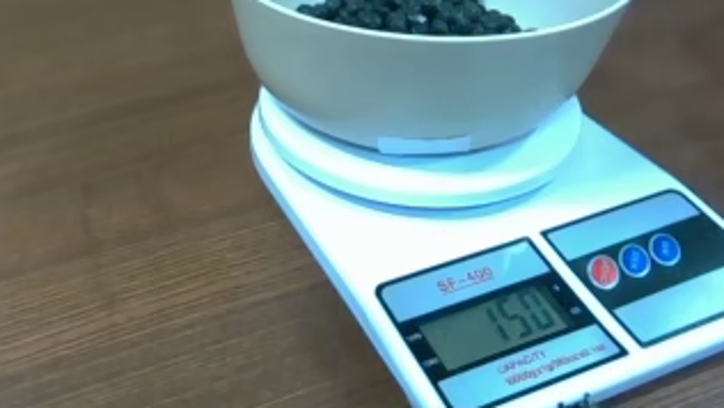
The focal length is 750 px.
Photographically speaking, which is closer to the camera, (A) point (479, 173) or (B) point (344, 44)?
(B) point (344, 44)

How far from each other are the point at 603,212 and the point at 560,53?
7.7 cm

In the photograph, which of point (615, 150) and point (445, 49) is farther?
point (615, 150)

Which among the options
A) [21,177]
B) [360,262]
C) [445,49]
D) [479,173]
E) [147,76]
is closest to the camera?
[445,49]

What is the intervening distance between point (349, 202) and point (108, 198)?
0.381 ft

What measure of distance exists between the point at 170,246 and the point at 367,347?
0.096 metres

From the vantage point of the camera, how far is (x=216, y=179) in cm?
35.1

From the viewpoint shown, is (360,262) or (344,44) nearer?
(344,44)

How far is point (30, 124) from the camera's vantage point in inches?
14.83

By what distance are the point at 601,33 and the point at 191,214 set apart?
0.181 metres

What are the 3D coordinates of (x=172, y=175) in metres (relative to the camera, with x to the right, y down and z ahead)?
(-0.092, -0.014, 0.352)

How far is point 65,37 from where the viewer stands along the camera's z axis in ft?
1.482

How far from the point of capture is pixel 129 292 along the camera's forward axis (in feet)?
0.960

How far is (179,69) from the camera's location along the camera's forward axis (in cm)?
42.5

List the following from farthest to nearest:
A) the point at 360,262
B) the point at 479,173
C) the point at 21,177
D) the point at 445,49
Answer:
the point at 21,177 → the point at 479,173 → the point at 360,262 → the point at 445,49

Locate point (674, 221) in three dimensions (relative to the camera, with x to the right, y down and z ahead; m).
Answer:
(0.119, 0.006, 0.314)

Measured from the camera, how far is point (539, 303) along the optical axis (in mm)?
280

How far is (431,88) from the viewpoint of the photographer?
0.265 metres

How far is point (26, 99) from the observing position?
0.394 metres

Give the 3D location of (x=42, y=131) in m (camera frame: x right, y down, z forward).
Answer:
(-0.169, -0.038, 0.372)

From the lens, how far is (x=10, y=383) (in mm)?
254

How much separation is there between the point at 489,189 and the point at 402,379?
3.41 inches

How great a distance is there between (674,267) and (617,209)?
3.1cm
